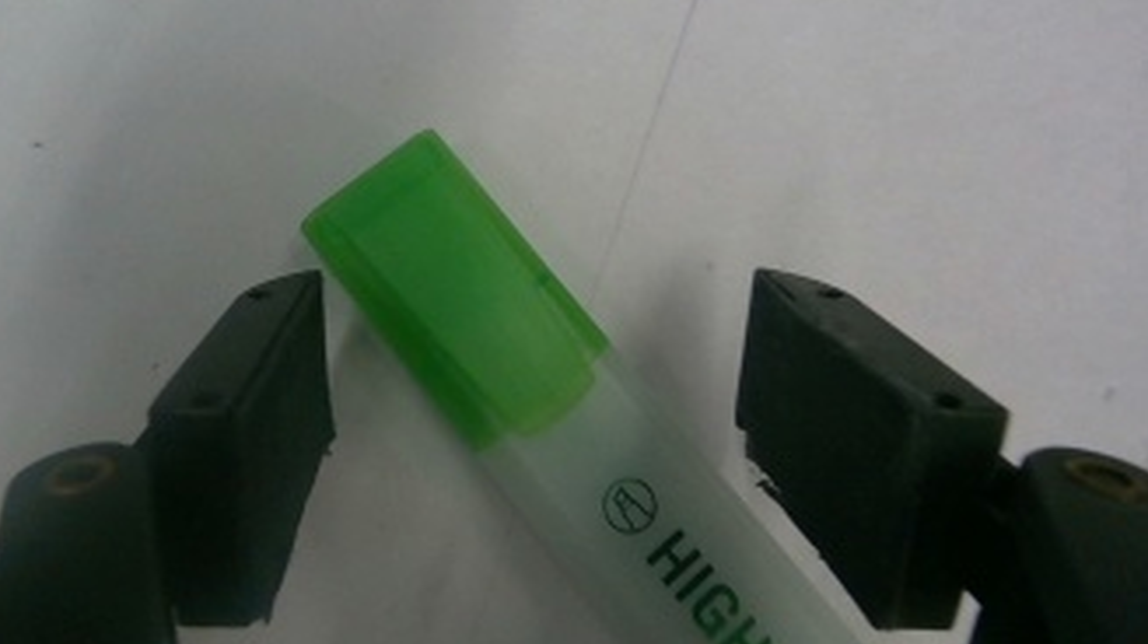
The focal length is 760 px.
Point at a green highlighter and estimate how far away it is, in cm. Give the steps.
Location: (712, 607)
Edge pixels: (528, 520), (655, 415)
Size in the image = √((655 − 528)² + (520 − 415)²) = 165 px
True size ≈ 2.2 cm
Depth = focal length × true size / size in the image = 760 × 2.2 / 165 = 10.1 cm
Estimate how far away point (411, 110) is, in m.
0.12
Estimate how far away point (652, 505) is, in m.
0.10
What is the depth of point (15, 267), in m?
0.11
